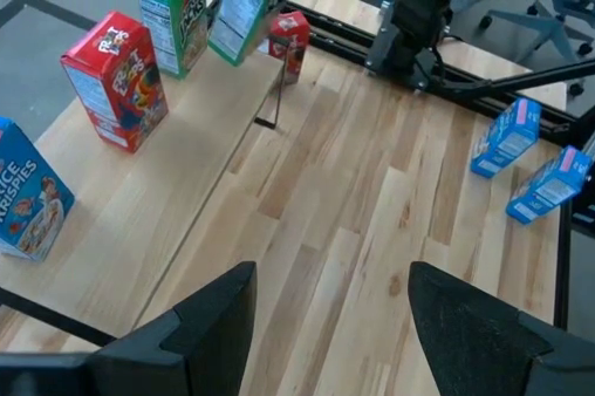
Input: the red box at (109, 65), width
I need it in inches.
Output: 3.1 in, roughly.
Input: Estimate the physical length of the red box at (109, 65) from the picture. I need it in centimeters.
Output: 11.9 cm.
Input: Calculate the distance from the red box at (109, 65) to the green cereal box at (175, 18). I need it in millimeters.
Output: About 115 mm, straight-line.
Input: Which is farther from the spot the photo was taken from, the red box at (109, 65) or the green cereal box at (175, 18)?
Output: the green cereal box
